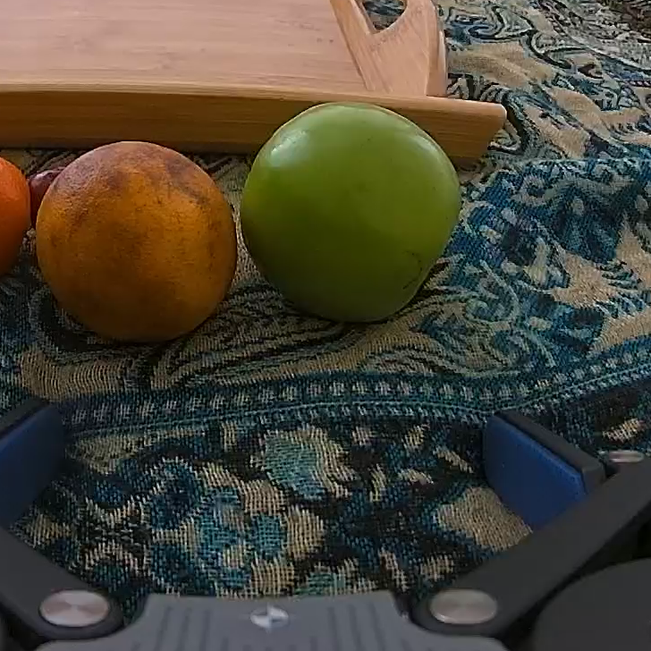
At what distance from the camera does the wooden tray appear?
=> About 11.7 inches.
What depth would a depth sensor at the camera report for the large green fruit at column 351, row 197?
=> About 6.1 inches.
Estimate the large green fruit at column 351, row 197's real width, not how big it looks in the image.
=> About 2.0 inches.
